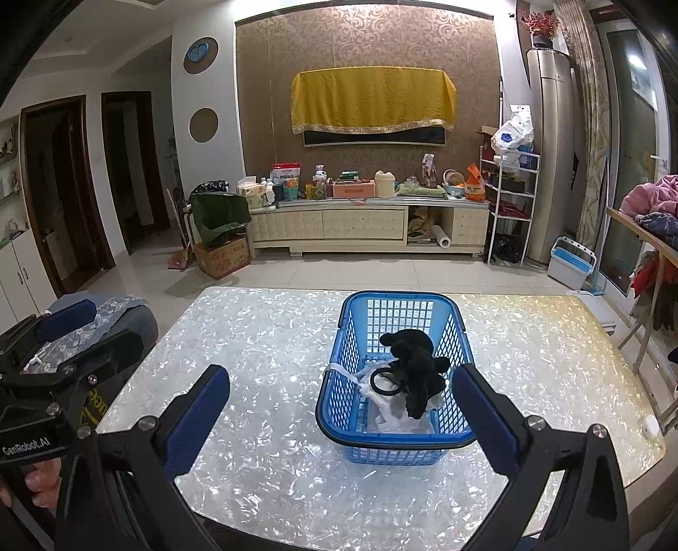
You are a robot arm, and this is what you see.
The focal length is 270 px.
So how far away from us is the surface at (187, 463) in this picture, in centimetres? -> 6.1cm.
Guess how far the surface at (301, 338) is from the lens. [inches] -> 21.3in.
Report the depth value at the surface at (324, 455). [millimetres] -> 314mm.
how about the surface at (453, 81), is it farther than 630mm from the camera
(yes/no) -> Yes.
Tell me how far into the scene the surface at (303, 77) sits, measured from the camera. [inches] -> 59.8in.
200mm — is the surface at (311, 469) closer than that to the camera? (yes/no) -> No.
